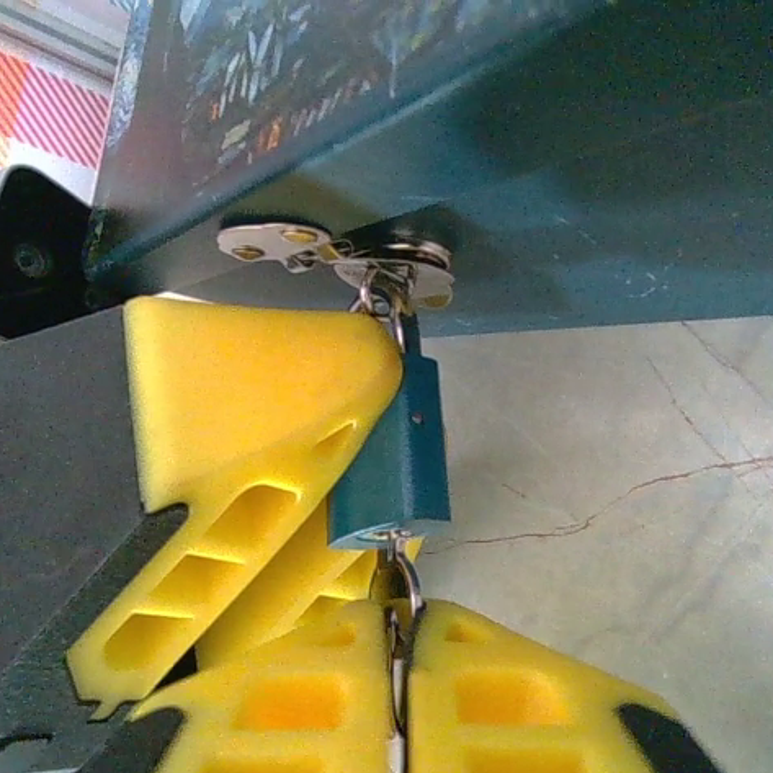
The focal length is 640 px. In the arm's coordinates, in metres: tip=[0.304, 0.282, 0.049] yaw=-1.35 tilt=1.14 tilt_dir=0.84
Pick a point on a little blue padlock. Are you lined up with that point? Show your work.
Little blue padlock: at (393, 460)
Spot straight below the gripper: (566, 635)
Error right in the picture ~ 0.013 m, after correcting for the viewing angle (in raw pixels, the point is left of the landing spot)
Error up in the picture ~ 0.022 m
Picture right, in the arm's axes = (cos(yaw), sin(yaw)) = (cos(-1.35), sin(-1.35)) = (0.219, -0.976)
Picture up, in the arm's axes = (-sin(yaw), cos(yaw)) = (0.976, 0.219)
Move = error right * picture right + error up * picture up = 0.013 * (0.219, -0.976) + 0.022 * (0.976, 0.219) = (0.024, -0.008) m
New position = tip + move = (0.304, 0.282) + (0.024, -0.008) = (0.328, 0.274) m
Length of the move = sqrt(0.024**2 + (-0.008)**2) = 0.025 m
Lined up (within 0.02 m)? 0.025 >= 0.02, so no
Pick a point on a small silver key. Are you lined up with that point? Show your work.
Small silver key: at (396, 546)
Spot straight below the gripper: (566, 635)
Error right in the picture ~ 0.004 m
Error up in the picture ~ 0.012 m
Picture right, in the arm's axes = (cos(yaw), sin(yaw)) = (cos(-1.35), sin(-1.35)) = (0.219, -0.976)
Picture up, in the arm's axes = (-sin(yaw), cos(yaw)) = (0.976, 0.219)
Move = error right * picture right + error up * picture up = 0.004 * (0.219, -0.976) + 0.012 * (0.976, 0.219) = (0.013, -0.001) m
New position = tip + move = (0.304, 0.282) + (0.013, -0.001) = (0.317, 0.281) m
Length of the move = sqrt(0.013**2 + (-0.001)**2) = 0.013 m
Lined up (within 0.02 m)? 0.013 < 0.02, so yes
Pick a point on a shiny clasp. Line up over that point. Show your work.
Shiny clasp: at (334, 249)
Spot straight below the gripper: (566, 635)
Error right in the picture ~ 0.013 m, after correcting for the viewing angle (in raw pixels, the point is left of the landing spot)
Error up in the picture ~ 0.050 m
Picture right, in the arm's axes = (cos(yaw), sin(yaw)) = (cos(-1.35), sin(-1.35)) = (0.219, -0.976)
Picture up, in the arm's axes = (-sin(yaw), cos(yaw)) = (0.976, 0.219)
Move = error right * picture right + error up * picture up = 0.013 * (0.219, -0.976) + 0.050 * (0.976, 0.219) = (0.052, -0.002) m
New position = tip + move = (0.304, 0.282) + (0.052, -0.002) = (0.356, 0.280) m
Length of the move = sqrt(0.052**2 + (-0.002)**2) = 0.052 m
Lined up before the move (within 0.02 m)? 0.052 >= 0.02, so no
